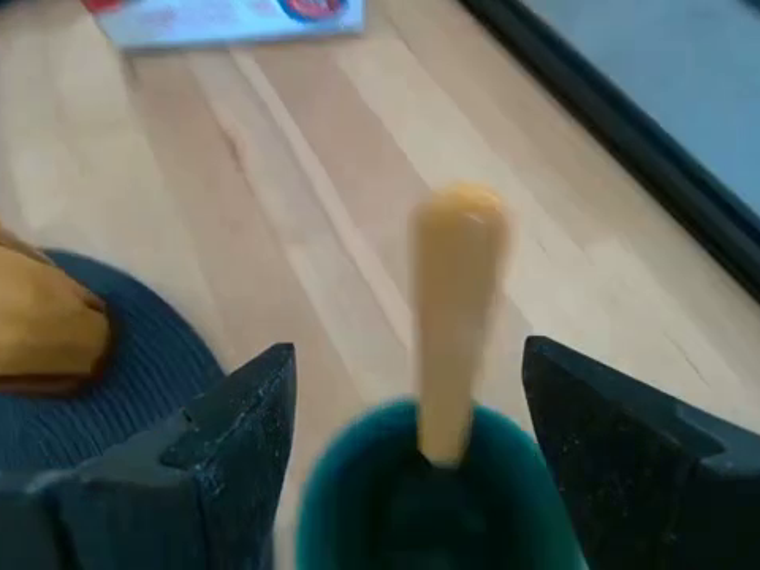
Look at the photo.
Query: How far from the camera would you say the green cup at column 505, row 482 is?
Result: 0.171 m
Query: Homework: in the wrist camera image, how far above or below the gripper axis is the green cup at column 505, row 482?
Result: Down by 0.067 m
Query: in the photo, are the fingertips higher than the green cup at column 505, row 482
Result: Yes
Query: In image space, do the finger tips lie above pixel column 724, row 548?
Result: Yes
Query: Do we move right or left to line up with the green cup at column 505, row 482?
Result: Right
